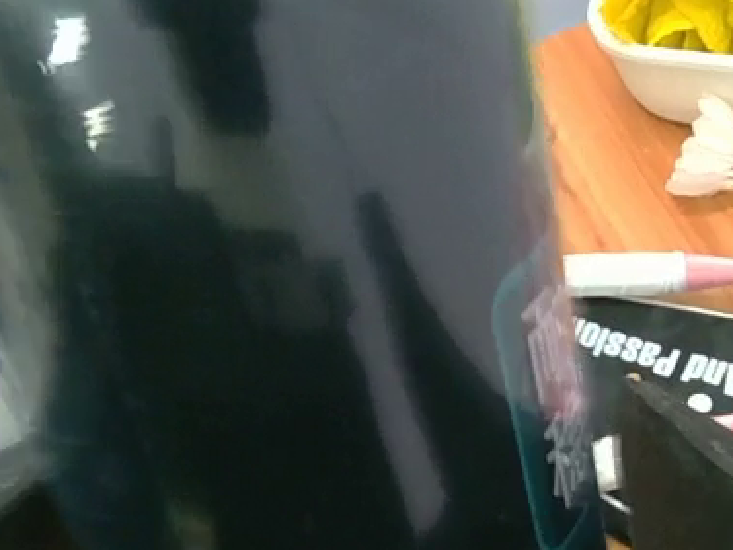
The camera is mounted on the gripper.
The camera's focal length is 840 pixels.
* **the spot at pixel (x=591, y=73) z-depth (m):** 0.649
* **the spot at pixel (x=229, y=90) range from camera (m):** 0.076
* **the spot at pixel (x=334, y=392) observed depth (m):** 0.086
* **distance from camera to the spot at pixel (x=558, y=88) (m):** 0.650
* **range to the spot at pixel (x=385, y=506) (m):** 0.089
* **depth to the spot at pixel (x=127, y=157) (m):** 0.078
* **the spot at pixel (x=273, y=361) distance to camera (m):** 0.084
